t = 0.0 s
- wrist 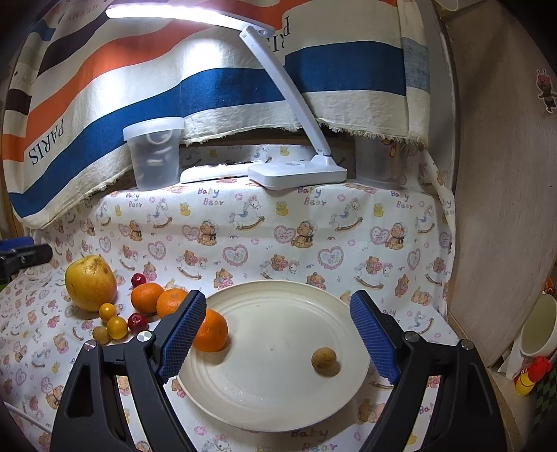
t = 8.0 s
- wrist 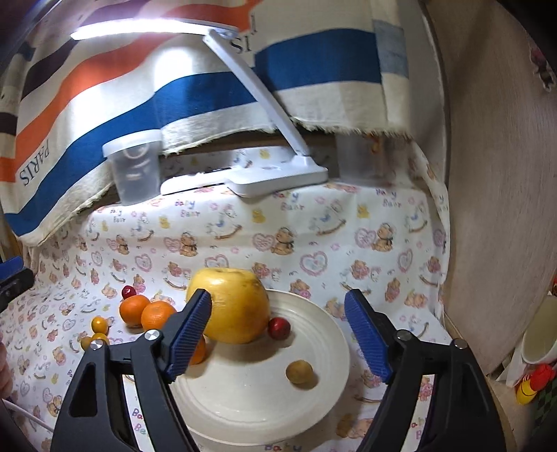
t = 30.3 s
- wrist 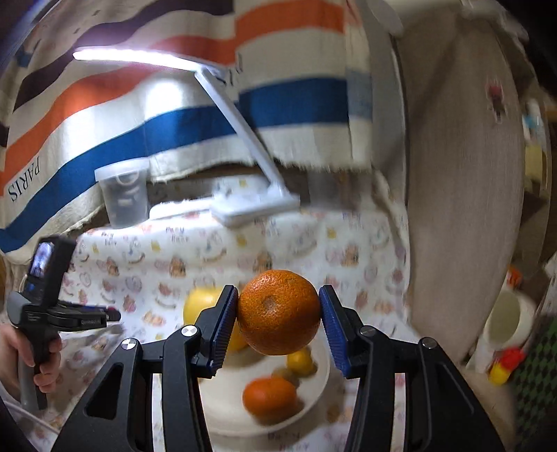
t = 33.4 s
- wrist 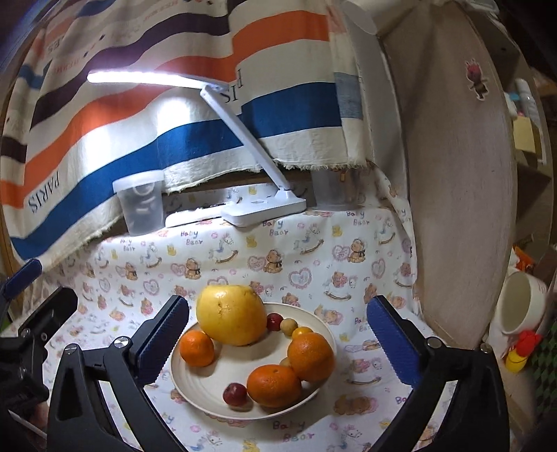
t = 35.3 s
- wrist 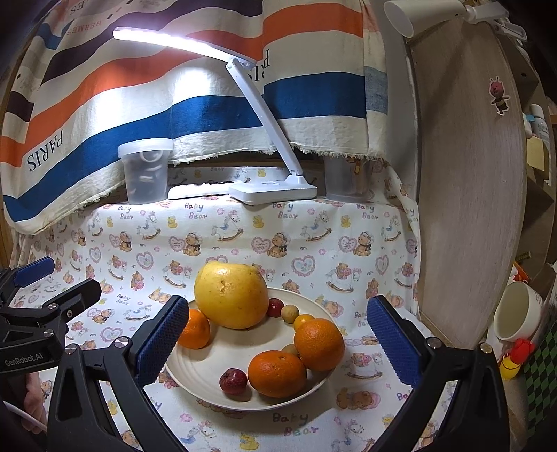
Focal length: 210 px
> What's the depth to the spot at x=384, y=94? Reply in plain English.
Close to 200 mm.
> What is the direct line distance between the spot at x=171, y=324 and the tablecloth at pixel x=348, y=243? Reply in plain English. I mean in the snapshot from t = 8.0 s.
I get 233 mm.
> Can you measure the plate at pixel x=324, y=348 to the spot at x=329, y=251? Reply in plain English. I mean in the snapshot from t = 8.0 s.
They're about 123 mm apart.
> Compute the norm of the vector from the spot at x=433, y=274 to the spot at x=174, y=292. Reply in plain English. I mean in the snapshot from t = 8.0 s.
Roughly 395 mm in a straight line.
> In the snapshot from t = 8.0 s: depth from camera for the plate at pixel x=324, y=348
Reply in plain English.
Roughly 200 mm from the viewpoint.
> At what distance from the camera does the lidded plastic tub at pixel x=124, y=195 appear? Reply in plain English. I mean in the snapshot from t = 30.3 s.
270 mm from the camera.
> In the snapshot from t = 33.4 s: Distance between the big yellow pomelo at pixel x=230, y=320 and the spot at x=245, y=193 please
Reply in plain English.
Just about 265 mm.
